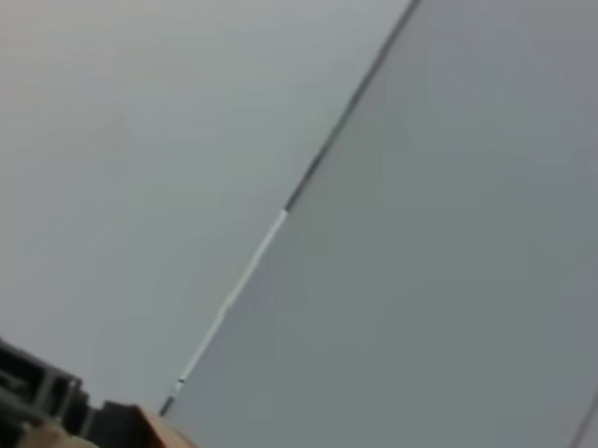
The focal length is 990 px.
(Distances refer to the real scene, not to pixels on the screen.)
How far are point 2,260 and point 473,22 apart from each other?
40.1 centimetres

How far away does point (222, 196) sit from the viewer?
820 millimetres

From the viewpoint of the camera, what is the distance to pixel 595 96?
71.8 cm

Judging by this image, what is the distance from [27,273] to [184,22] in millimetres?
227

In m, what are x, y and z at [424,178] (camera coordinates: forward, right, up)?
(0.749, 0.095, 0.035)

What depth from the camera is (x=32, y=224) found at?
0.77 m

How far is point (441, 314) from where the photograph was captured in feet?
2.30

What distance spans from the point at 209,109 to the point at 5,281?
8.08 inches

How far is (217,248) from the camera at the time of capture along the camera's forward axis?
82.5 centimetres

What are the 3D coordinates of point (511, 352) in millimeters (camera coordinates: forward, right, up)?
(669, 145, -87)

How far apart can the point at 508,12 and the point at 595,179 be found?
0.16 m

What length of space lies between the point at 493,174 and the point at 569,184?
0.06 m

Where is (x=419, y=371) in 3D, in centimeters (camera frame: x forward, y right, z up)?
(69.2, 8.5, -10.4)

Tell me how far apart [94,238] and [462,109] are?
0.30 meters

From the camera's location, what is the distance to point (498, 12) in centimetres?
77.2

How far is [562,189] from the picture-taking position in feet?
2.29

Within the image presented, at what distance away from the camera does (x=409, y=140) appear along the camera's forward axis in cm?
76.6

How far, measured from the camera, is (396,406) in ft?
2.26
